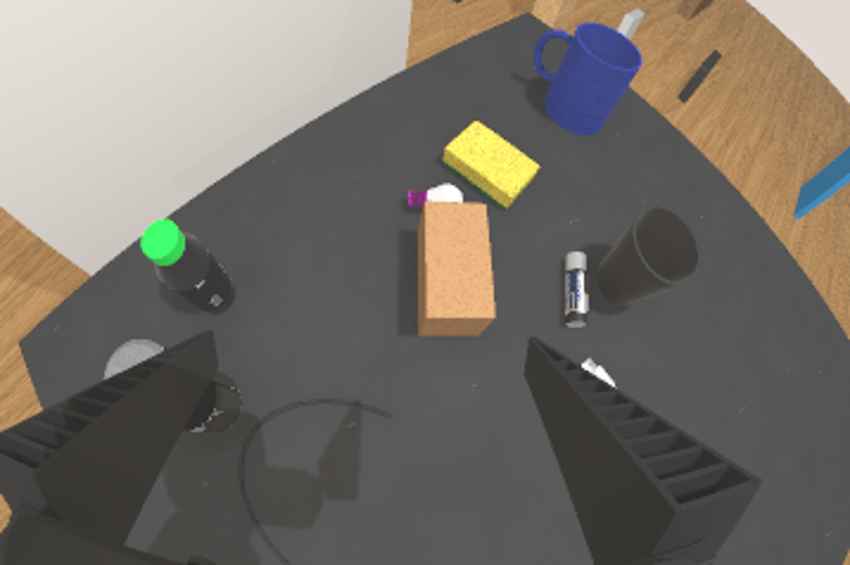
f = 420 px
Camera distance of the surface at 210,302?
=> 32 cm
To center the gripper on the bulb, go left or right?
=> right
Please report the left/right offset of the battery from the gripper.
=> right by 17 cm
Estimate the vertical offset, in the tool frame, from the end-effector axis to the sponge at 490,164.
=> up by 5 cm
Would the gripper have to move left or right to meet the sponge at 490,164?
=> right
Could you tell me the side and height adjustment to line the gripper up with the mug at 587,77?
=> right by 21 cm / up by 15 cm
